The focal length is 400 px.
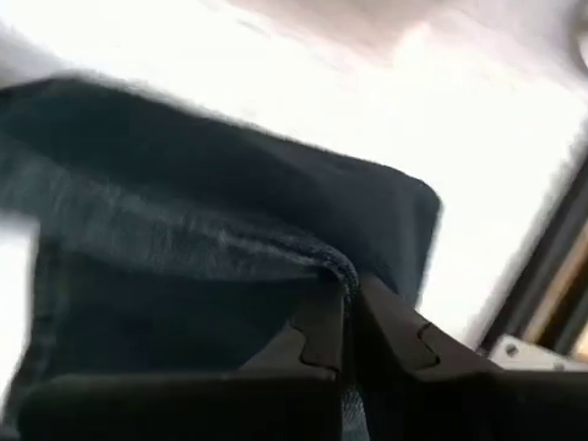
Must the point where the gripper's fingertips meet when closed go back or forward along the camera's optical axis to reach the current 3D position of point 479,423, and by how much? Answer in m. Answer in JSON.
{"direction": "back", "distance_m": 0.070}

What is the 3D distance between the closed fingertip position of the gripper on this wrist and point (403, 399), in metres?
0.049

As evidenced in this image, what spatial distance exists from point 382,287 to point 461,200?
224 mm

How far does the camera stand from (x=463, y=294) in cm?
30.5

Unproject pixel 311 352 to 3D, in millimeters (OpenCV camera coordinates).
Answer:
(3, 21, 62)

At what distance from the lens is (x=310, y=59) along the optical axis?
24.9cm

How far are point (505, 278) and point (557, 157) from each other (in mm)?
101

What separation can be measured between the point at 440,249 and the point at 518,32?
0.160 m

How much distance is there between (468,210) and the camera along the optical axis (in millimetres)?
290

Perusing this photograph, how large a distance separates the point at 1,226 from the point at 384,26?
261mm

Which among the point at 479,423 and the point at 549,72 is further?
the point at 549,72

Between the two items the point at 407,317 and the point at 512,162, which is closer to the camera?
the point at 407,317

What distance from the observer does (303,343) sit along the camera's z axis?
6.5 cm

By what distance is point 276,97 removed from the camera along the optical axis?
0.251 meters

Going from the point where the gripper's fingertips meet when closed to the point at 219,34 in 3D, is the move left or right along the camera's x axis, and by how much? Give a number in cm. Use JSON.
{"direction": "left", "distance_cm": 5.8}

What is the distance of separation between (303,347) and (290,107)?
0.693ft

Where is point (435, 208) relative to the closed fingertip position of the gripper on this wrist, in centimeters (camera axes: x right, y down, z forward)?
(9.0, -2.7, 17.8)

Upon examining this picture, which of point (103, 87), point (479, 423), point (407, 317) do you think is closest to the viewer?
point (479, 423)

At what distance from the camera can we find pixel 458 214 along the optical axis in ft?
0.950

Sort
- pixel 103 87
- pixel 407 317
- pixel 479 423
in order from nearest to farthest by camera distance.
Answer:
pixel 479 423 < pixel 407 317 < pixel 103 87

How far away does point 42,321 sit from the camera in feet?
0.798

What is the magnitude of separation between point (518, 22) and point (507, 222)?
0.464 feet

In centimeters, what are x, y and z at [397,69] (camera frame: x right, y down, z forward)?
(6.8, -10.0, 25.9)

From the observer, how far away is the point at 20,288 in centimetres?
24.2

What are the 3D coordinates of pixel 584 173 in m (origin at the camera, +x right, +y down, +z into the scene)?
(0.221, -0.036, 0.292)

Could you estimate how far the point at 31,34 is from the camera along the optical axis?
0.727ft

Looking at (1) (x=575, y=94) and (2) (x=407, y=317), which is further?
(1) (x=575, y=94)
